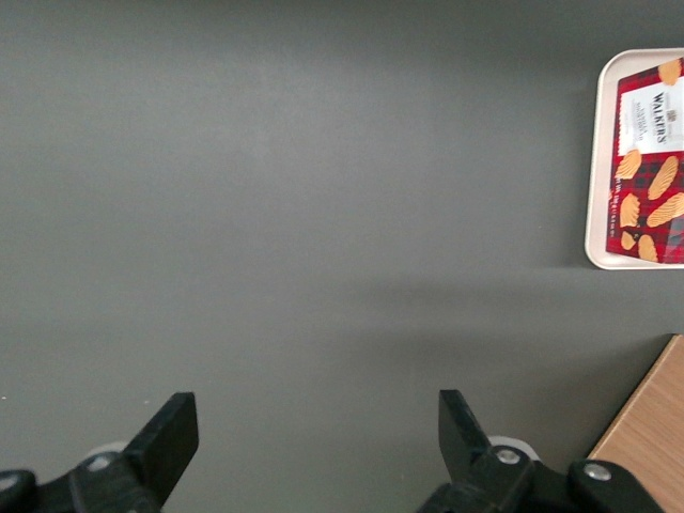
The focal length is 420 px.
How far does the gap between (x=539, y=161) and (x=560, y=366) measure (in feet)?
0.93

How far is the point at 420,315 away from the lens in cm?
56.7

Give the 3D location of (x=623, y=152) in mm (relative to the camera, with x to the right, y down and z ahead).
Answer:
(343, -135, 507)

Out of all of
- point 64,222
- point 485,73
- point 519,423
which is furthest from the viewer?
point 519,423

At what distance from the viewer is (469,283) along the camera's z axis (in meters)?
0.56

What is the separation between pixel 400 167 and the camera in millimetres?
530

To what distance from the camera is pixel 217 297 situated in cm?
57.0

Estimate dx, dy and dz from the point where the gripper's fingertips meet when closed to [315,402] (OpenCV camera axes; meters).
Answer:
(-0.030, 0.149, 0.432)

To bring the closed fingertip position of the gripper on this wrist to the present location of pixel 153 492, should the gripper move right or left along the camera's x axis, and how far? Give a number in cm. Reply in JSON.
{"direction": "left", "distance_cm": 4.2}

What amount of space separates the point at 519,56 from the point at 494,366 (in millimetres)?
404

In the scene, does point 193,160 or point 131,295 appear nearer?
point 193,160

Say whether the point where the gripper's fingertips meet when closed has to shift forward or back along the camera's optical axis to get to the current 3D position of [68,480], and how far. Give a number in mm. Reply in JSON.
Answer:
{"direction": "back", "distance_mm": 64}

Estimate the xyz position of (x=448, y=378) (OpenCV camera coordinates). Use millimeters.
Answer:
(145, 164, 583)

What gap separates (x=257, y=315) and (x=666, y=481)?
1.765 ft

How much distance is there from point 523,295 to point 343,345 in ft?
0.83

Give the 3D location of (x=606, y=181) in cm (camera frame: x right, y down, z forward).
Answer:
(33.4, -10.4, 52.6)

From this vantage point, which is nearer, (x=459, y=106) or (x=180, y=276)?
(x=459, y=106)

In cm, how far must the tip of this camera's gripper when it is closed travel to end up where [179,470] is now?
5.4

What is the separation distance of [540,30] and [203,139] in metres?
0.44

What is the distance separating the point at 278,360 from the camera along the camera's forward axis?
0.58m

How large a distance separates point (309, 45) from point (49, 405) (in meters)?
0.63

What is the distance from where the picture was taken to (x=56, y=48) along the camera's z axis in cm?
51.5

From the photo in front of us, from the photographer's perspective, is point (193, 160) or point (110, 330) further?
point (110, 330)

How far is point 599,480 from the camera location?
3.61 inches

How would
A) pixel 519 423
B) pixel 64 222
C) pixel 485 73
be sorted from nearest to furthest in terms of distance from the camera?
1. pixel 485 73
2. pixel 64 222
3. pixel 519 423

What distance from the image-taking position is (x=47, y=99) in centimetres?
52.7

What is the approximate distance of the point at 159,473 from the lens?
119 mm
